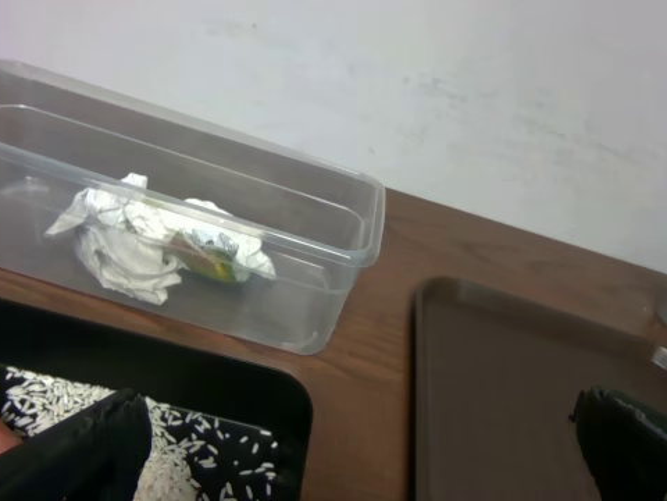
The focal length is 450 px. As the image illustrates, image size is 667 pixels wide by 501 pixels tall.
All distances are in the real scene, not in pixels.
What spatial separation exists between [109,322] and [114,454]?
9.57 inches

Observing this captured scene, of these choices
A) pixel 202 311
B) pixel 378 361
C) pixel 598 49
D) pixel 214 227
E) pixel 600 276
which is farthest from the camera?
pixel 600 276

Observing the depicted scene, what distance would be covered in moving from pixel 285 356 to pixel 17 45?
54.3 centimetres

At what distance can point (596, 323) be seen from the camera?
0.45 m

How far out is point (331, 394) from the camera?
30.4 cm

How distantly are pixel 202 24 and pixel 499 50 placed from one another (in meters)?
0.35

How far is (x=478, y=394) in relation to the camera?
338 millimetres

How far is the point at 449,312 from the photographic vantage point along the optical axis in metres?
0.42

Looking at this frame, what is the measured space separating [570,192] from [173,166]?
1.653 feet

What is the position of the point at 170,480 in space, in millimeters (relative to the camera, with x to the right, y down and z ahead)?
(-81, 115, 229)

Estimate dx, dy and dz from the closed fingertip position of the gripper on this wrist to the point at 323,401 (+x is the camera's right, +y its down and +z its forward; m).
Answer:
(-0.011, 0.066, 0.203)

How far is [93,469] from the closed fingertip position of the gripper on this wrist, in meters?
0.05

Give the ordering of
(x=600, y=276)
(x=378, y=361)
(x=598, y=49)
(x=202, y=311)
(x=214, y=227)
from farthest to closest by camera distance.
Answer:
(x=600, y=276), (x=598, y=49), (x=378, y=361), (x=202, y=311), (x=214, y=227)

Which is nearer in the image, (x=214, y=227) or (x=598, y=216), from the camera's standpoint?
(x=214, y=227)

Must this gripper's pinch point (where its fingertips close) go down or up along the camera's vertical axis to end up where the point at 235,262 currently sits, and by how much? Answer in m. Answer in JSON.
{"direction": "up", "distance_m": 0.027}

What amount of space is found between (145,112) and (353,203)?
7.33 inches

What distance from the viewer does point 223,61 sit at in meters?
0.56

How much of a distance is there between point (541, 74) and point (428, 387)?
16.19 inches

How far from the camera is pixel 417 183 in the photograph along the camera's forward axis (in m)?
0.61

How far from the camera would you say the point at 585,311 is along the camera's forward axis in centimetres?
48.9

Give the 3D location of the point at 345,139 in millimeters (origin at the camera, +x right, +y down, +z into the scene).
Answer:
(16, -144, 590)

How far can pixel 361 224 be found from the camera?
35.1 centimetres

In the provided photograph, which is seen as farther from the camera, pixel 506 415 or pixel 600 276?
pixel 600 276

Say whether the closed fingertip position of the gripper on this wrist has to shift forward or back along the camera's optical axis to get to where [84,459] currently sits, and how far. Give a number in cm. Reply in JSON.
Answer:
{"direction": "back", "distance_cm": 1.8}

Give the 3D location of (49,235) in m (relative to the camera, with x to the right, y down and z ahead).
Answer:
(-0.178, -0.009, 0.292)

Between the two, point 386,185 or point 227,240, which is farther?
point 386,185

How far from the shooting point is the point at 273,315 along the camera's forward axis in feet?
1.00
